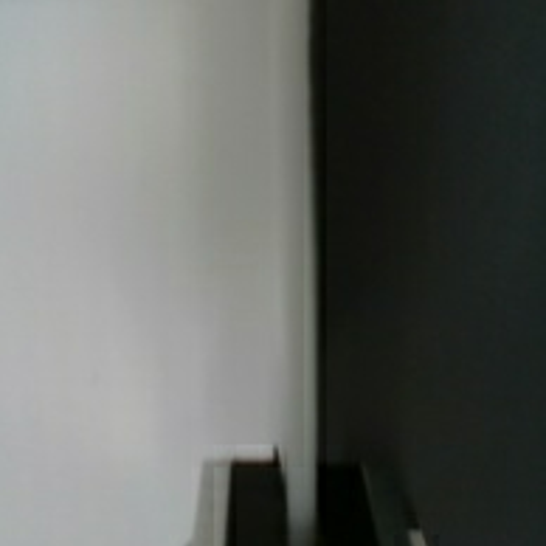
1. The white casing wall at (113, 204) vs the spot at pixel (389, 175): is the first one farther from the camera?
(A) No
(B) Yes
A
2. The spot at pixel (389, 150) vs the spot at pixel (15, 142): is the first one farther from the camera?
(A) Yes
(B) No
A
3. The spot at pixel (83, 184) vs the spot at pixel (440, 353): is the first one farther from the camera?
(A) No
(B) Yes
A
4. The spot at pixel (499, 223) vs the spot at pixel (136, 204): is the first one farther from the camera?
(A) No
(B) Yes
B
5. Length of the straight line joining the white casing wall at (113, 204) and the spot at pixel (389, 150)?
(A) 232 millimeters
(B) 51 millimeters
(C) 24 millimeters
(D) 109 millimeters
D
